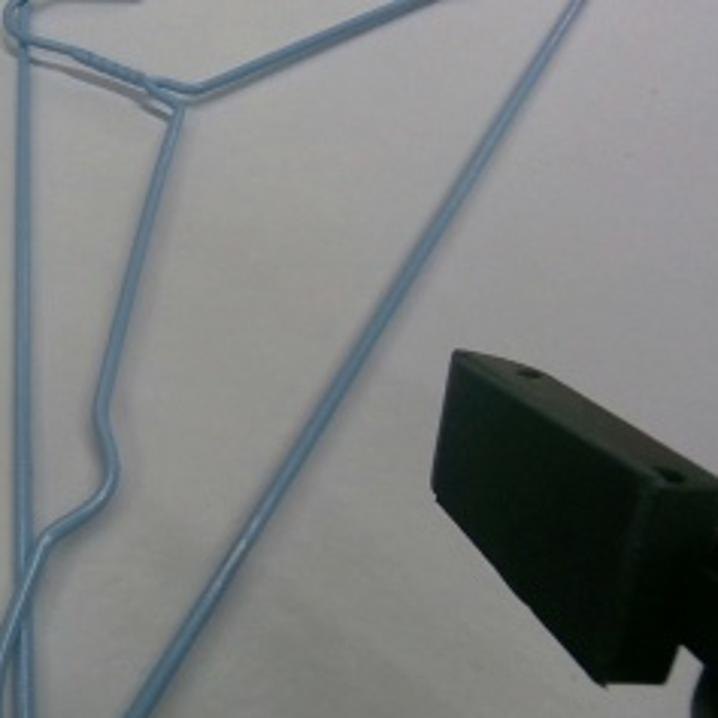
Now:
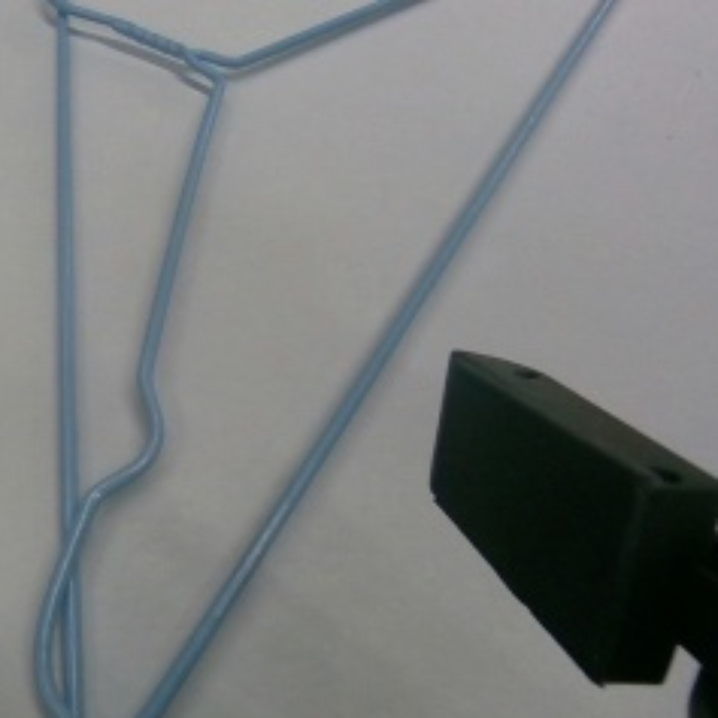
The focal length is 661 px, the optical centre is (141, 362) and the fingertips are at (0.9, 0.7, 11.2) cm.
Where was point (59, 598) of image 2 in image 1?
[10, 643]
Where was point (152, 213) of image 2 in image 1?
[111, 243]
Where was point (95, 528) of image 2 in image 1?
[48, 570]
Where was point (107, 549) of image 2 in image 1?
[61, 592]
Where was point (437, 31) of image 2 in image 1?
[396, 54]
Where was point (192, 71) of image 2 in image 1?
[151, 98]
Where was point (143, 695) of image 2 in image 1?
out of view
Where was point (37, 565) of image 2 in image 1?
out of view
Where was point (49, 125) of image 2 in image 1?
[9, 156]
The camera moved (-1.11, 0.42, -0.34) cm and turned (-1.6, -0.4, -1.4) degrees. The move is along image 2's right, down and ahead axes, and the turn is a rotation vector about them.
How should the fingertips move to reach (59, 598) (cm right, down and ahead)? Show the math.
Match in image 1: (10, 643)
Lens distortion: small
With the camera's turn undone = (10, 643) rotated by (1.6, 0.4, 1.4) degrees = (10, 618)
Parallax in x = 10 − 59 = -49 px
Pixels from centre = 10 − 141 = -131 px
Depth = (focal length × move right − pixels from centre × move ahead) ÷ parallax = (661 × (-1.11) − (-131) × (-0.34)) ÷ (-49) = (-733.71 − 44.54) ÷ (-49) = -778.25 ÷ (-49) = 15.9 cm
Right of the camera = (x − centre x) × depth ÷ focal length = (59 − 141) × 15.9 ÷ 661 = -2.0 cm
Down from the camera = (y − centre y) × depth ÷ focal length = (598 − 362) × 15.9 ÷ 661 = 5.7 cm
Offset = (right, down, depth) − fingertips = (-2.0, 5.7, 15.9) − (0.9, 0.7, 11.2) = (-2.9, 5.0, 4.7) cm
Is that point where the fingertips would close? no
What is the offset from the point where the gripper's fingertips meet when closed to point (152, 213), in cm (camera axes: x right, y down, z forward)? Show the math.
Match in image 1: (111, 243)
Lens distortion: small
With the camera's turn undone = (111, 243) rotated by (1.6, 0.4, 1.4) degrees = (119, 223)
Parallax in x = 119 − 152 = -33 px
Pixels from centre = 119 − 141 = -22 px
Depth = (focal length × move right − pixels from centre × move ahead) ÷ parallax = (661 × (-1.11) − (-22) × (-0.34)) ÷ (-33) = (-733.71 − 7.48) ÷ (-33) = -741.19 ÷ (-33) = 22.5 cm
Right of the camera = (x − centre x) × depth ÷ focal length = (152 − 141) × 22.5 ÷ 661 = 0.4 cm
Down from the camera = (y − centre y) × depth ÷ focal length = (213 − 362) × 22.5 ÷ 661 = -5.1 cm
Offset = (right, down, depth) − fingertips = (0.4, -5.1, 22.5) − (0.9, 0.7, 11.2) = (-0.5, -5.8, 11.3) cm
Is that point where the fingertips would close? no
